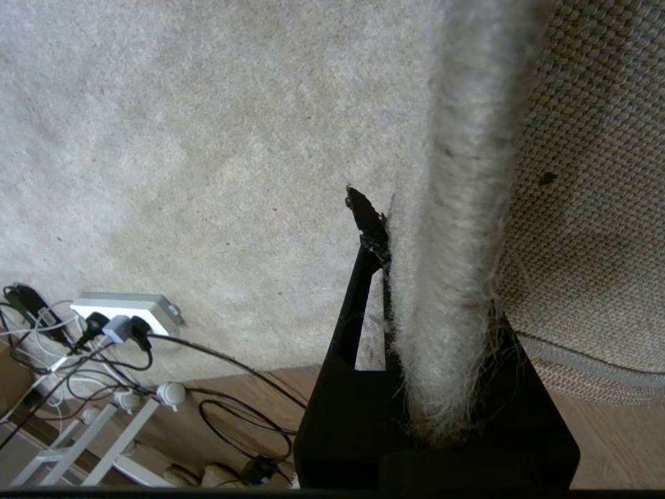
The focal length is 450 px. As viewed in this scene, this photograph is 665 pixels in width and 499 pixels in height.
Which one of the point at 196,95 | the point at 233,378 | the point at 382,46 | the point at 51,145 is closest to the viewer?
the point at 382,46

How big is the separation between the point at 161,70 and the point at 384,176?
0.223m

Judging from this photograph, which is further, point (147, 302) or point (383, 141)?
point (147, 302)

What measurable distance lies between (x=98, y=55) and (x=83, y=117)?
96mm

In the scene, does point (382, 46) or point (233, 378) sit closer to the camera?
point (382, 46)

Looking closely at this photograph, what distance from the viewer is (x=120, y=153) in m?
0.531

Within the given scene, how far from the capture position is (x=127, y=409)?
1.156 metres

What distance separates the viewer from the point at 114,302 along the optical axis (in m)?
0.761

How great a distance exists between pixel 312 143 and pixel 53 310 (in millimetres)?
818

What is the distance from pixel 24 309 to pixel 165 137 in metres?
0.686

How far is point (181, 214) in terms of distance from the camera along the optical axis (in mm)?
558

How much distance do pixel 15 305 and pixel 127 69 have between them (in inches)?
29.23

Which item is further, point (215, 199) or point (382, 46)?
point (215, 199)

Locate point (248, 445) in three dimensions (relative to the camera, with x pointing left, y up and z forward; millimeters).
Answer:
(192, -457, 1068)

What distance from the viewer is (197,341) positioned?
0.785m

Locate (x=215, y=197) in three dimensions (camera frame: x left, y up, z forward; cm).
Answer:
(12.5, 5.6, 51.0)

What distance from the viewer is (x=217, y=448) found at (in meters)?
1.179

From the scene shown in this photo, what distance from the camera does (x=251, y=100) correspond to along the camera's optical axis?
1.319ft

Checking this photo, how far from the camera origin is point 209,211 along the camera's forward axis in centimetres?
53.3

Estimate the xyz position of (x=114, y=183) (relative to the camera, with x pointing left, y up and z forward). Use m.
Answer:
(0.262, 0.080, 0.577)

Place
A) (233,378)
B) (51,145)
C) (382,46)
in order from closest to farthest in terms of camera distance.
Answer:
(382,46)
(51,145)
(233,378)

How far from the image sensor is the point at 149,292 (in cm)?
73.7

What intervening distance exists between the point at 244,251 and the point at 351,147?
224mm
